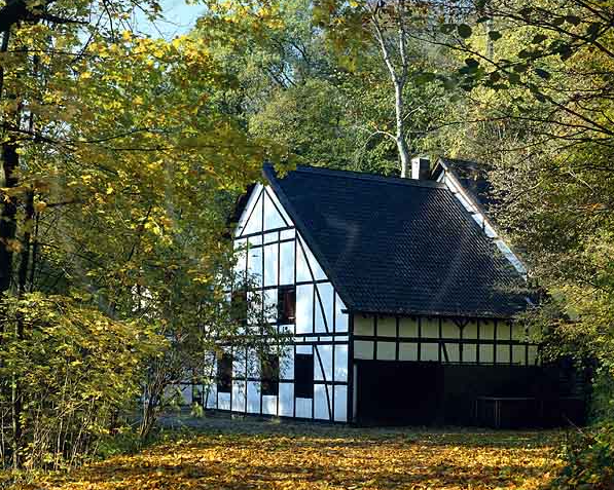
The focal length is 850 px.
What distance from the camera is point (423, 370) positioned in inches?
923

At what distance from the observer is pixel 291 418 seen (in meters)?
24.0

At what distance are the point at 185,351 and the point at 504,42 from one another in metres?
19.1

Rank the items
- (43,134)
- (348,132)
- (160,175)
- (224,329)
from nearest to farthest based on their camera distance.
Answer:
1. (160,175)
2. (43,134)
3. (224,329)
4. (348,132)

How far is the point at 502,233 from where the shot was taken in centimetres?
1929

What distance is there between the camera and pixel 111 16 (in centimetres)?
980

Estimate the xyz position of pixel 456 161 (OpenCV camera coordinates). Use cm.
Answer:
(496, -280, 2854)

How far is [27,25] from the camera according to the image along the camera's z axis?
35.6 feet

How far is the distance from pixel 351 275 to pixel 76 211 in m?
11.8

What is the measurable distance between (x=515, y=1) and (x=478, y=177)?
16002 mm

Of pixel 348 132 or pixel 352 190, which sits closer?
pixel 352 190

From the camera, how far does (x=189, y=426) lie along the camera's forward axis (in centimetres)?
2093

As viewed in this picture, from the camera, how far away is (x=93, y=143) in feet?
29.2

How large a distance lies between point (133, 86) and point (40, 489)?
5.29m

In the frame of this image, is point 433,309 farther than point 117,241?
Yes

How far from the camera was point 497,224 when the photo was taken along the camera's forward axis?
21.4 metres

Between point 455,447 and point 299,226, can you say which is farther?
point 299,226

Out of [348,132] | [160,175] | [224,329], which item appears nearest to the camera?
[160,175]

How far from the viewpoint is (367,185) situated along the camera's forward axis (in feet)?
89.2

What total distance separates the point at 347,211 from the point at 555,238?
9.52 m

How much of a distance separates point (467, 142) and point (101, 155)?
62.2 feet

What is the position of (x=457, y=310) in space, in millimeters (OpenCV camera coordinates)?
(3983, 1728, 23139)

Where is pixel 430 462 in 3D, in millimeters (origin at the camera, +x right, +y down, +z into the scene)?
(1771, 3140, 12713)
